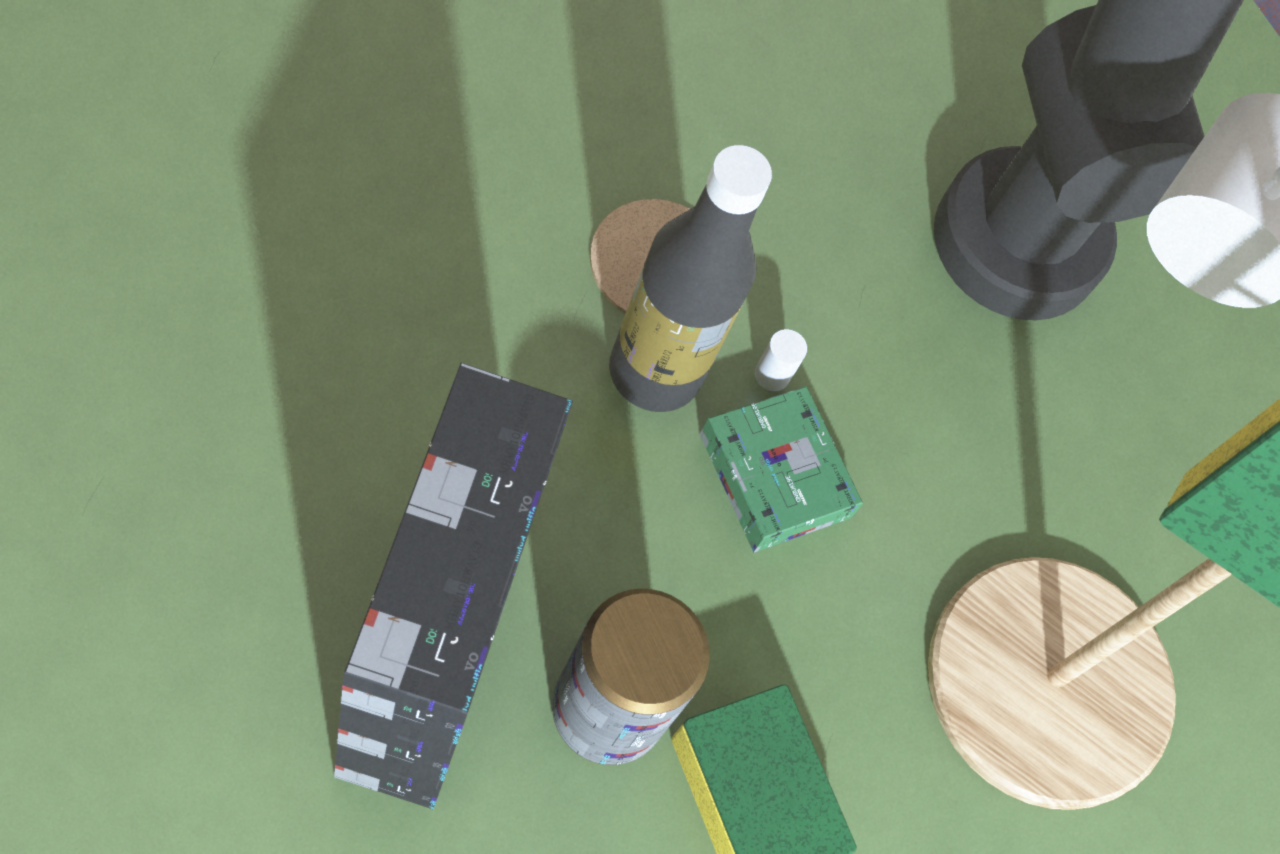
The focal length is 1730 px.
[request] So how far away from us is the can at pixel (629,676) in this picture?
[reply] 0.867 metres
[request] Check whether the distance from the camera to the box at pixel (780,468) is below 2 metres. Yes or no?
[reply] yes
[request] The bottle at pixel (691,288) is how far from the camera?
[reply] 0.932 metres
